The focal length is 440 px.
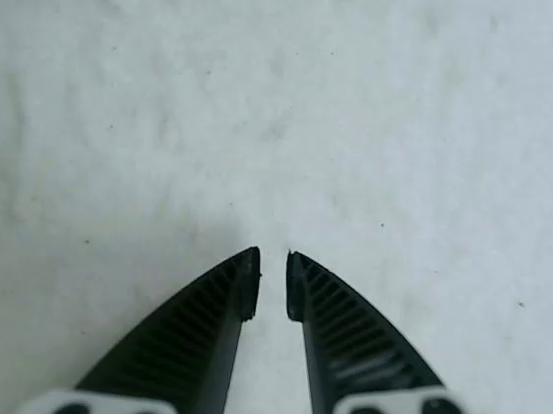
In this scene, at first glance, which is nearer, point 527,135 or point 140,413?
point 140,413

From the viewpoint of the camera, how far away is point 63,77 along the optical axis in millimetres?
150

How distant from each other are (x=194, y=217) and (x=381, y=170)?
0.073 metres

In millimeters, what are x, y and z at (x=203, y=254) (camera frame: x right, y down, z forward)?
(-24, 16, 148)

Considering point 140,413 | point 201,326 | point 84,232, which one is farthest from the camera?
point 84,232

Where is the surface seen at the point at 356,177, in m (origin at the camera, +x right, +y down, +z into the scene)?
(0.030, -0.011, 0.166)

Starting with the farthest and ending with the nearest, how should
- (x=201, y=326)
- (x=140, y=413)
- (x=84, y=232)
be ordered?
1. (x=84, y=232)
2. (x=201, y=326)
3. (x=140, y=413)

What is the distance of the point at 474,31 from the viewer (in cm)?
19.3

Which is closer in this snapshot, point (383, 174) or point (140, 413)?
point (140, 413)

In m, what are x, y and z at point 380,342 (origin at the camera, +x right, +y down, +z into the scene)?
(0.023, 0.030, 0.096)

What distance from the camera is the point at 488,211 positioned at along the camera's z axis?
0.177 metres

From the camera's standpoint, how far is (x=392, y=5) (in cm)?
18.6

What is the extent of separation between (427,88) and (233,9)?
8.2 cm

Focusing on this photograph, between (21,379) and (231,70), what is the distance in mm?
120

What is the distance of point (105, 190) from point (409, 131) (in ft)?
0.375

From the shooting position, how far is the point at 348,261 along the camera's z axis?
0.159 meters

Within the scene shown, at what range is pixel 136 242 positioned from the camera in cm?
14.4

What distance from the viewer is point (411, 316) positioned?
16.1 cm

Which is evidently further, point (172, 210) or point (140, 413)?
point (172, 210)

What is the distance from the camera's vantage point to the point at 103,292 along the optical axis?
13.9cm

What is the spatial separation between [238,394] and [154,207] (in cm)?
6.7

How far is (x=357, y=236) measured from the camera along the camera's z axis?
0.530 ft

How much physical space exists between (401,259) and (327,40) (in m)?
0.089
